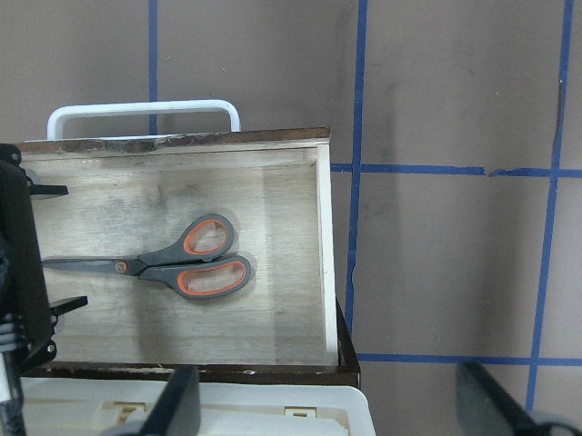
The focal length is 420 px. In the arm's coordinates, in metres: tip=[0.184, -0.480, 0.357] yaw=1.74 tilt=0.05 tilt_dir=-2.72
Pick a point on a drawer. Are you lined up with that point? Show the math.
Drawer: at (323, 254)
Where the gripper would land: (309, 262)
Gap right in the image ~ 0.011 m
Gap up in the image ~ 0.014 m
Image right, in the arm's axes = (cos(yaw), sin(yaw)) = (cos(1.74), sin(1.74)) = (-0.168, 0.986)
Image up, in the arm's axes = (-sin(yaw), cos(yaw)) = (-0.986, -0.168)
Move = gap right * image right + gap up * image up = 0.011 * (-0.168, 0.986) + 0.014 * (-0.986, -0.168) = (-0.016, 0.008) m
New position = tip + move = (0.184, -0.480) + (-0.016, 0.008) = (0.168, -0.472) m
Length of the move = sqrt((-0.016)**2 + 0.008**2) = 0.018 m
Lined up (within 0.02 m)? 0.018 < 0.02, so yes
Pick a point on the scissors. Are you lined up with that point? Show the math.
Scissors: at (174, 269)
Where the gripper would land: (309, 262)
Gap right in the image ~ -0.126 m
Gap up in the image ~ -0.003 m
Image right, in the arm's axes = (cos(yaw), sin(yaw)) = (cos(1.74), sin(1.74)) = (-0.168, 0.986)
Image up, in the arm's axes = (-sin(yaw), cos(yaw)) = (-0.986, -0.168)
Move = gap right * image right + gap up * image up = -0.126 * (-0.168, 0.986) + (-0.003) * (-0.986, -0.168) = (0.024, -0.124) m
New position = tip + move = (0.184, -0.480) + (0.024, -0.124) = (0.208, -0.604) m
Length of the move = sqrt(0.024**2 + (-0.124)**2) = 0.126 m
Lined up (within 0.02 m)? 0.126 >= 0.02, so no
